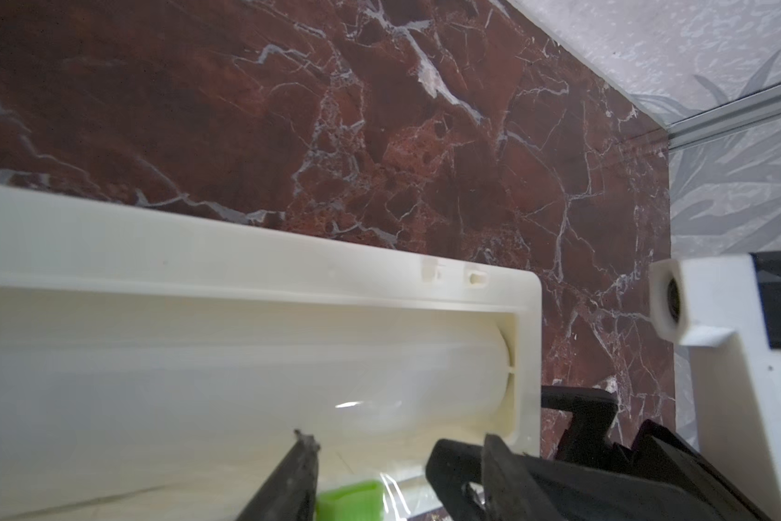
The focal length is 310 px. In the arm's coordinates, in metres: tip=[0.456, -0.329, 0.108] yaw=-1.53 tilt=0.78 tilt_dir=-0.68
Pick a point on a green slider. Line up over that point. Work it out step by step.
Green slider: at (349, 510)
Where the gripper would land: (307, 387)
Gap right in the image ≈ -0.013 m, ignoring height (the point only appears right of the landing spot because of the viewpoint)
Gap up in the image ≈ -0.016 m
Image right, in the arm's axes = (cos(yaw), sin(yaw)) = (cos(-1.53), sin(-1.53)) = (0.041, -0.999)
Image up, in the arm's axes = (-sin(yaw), cos(yaw)) = (0.999, 0.041)
Move = gap right × image right + gap up × image up = -0.013 × (0.041, -0.999) + (-0.016) × (0.999, 0.041) = (-0.017, 0.012) m
Goal = tip + move = (0.456, -0.329) + (-0.017, 0.012) = (0.439, -0.317) m
Distance to move = √((-0.017)² + 0.012²) = 0.021 m
Lined up to begin with (within 0.02 m)? 0.021 ≥ 0.02, so no
